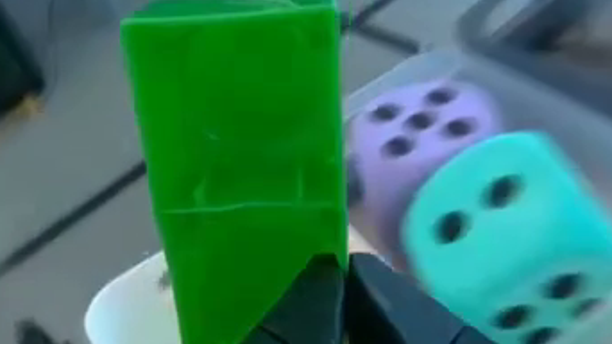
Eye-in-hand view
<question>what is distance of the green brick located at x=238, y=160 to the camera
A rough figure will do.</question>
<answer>100 mm</answer>
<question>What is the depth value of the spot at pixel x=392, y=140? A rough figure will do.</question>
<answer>323 mm</answer>
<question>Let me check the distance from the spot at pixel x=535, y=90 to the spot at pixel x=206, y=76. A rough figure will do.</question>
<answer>278 mm</answer>
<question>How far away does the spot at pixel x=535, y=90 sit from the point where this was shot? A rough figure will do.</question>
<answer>330 mm</answer>
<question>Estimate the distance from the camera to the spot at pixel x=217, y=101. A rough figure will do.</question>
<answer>97 mm</answer>
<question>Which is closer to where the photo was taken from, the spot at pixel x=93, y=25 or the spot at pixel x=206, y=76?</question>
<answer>the spot at pixel x=206, y=76</answer>
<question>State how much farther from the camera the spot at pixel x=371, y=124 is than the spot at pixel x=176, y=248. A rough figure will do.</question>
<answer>234 mm</answer>
